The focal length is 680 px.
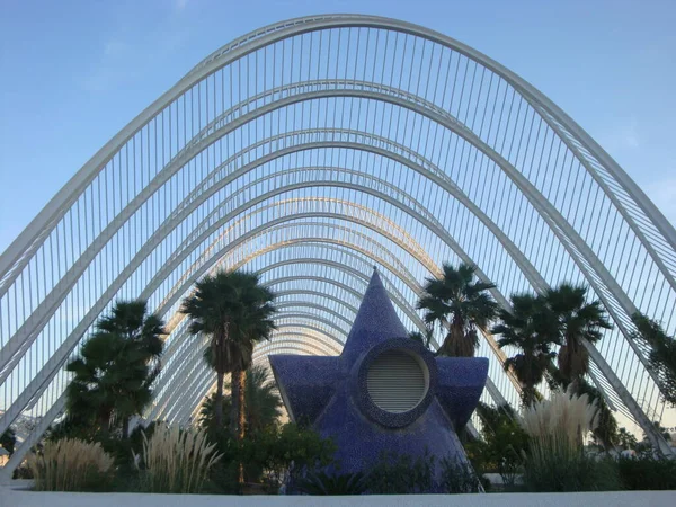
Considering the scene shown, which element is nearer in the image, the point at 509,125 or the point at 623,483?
the point at 623,483

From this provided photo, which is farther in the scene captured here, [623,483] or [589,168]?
[589,168]

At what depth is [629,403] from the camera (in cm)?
3116

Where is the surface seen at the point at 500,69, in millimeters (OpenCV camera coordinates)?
(7229, -8179, 30047)

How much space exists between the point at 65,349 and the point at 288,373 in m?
11.5

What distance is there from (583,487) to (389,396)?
29.3ft

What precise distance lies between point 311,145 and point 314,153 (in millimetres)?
4097

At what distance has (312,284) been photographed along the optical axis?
72.0 metres

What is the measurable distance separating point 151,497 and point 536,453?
7350 millimetres

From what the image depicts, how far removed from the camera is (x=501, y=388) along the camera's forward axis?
154 feet

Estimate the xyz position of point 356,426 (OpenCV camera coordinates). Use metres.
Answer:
(0.55, 5.15, 20.14)

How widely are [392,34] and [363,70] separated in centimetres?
228

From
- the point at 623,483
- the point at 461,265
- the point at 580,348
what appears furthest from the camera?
the point at 461,265

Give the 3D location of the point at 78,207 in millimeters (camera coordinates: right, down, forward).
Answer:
(-9858, -1732, 25688)

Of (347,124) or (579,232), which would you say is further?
(347,124)

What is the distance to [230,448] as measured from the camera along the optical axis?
73.4 feet

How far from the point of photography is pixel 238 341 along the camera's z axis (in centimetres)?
3008

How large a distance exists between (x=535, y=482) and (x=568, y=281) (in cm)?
1849

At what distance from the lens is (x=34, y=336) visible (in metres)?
23.7

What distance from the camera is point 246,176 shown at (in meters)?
41.8

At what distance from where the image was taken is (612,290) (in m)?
29.6

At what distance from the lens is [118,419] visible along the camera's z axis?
94.8 ft

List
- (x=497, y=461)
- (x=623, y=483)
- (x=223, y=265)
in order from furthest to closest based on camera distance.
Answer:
(x=223, y=265), (x=497, y=461), (x=623, y=483)
